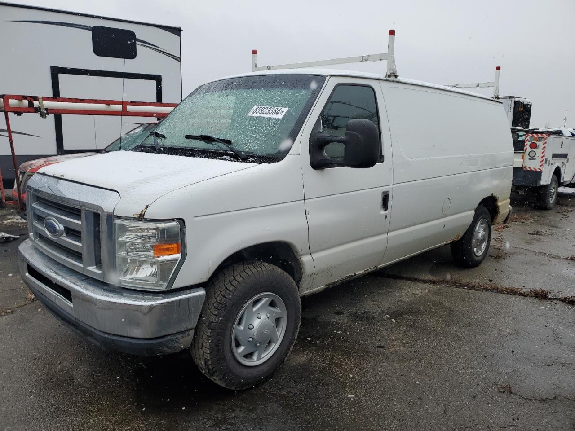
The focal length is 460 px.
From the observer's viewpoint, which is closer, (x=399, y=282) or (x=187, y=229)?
(x=187, y=229)

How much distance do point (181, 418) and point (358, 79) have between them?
276 centimetres

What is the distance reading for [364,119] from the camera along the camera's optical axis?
330cm

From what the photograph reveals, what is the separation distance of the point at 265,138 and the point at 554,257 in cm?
525

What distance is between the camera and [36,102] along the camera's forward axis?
6.36 metres

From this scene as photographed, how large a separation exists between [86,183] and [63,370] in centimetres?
142

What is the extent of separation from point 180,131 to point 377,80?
5.58 ft

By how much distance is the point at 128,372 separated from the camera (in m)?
3.19

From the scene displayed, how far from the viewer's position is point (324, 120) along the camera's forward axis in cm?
334

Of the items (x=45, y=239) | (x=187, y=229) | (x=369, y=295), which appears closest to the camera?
(x=187, y=229)

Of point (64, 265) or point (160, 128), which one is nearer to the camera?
point (64, 265)

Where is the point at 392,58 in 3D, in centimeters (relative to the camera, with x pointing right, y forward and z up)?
(91, 397, 137)

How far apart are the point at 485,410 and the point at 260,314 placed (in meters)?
1.53

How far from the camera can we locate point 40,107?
20.4 ft

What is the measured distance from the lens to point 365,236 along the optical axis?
3.71 m

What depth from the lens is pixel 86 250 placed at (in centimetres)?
259

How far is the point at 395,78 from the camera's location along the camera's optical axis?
159 inches

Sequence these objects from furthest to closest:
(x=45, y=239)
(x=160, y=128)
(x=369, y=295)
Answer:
(x=369, y=295)
(x=160, y=128)
(x=45, y=239)

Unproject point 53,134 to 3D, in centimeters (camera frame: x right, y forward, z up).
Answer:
(-404, 786, 139)

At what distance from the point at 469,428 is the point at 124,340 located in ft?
6.68

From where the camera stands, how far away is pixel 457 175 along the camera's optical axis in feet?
15.6

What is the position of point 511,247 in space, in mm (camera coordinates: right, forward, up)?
(3437, 6980, -485)
